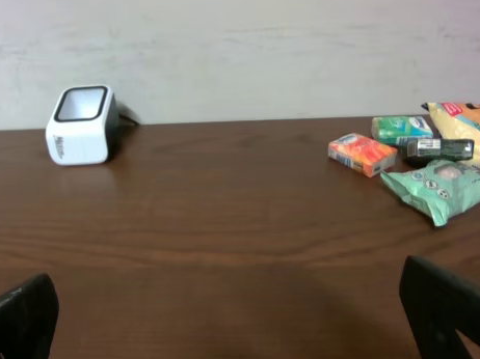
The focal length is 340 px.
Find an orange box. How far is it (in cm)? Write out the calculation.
Position in the image: (366, 155)
Edges: (332, 142), (391, 166)
Span in the image = √((391 - 332)² + (166 - 142)²) = 64 px
Physical span ≈ 7.9 cm
Distance from the camera = focal length × physical span / span in the image = 340 × 7.9 / 64 = 42.0 cm
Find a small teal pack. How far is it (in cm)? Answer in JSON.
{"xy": [396, 129], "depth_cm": 47.5}
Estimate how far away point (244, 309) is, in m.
0.281
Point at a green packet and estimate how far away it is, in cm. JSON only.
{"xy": [443, 189], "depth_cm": 35.2}
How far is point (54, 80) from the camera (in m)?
0.592
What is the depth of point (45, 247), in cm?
35.9
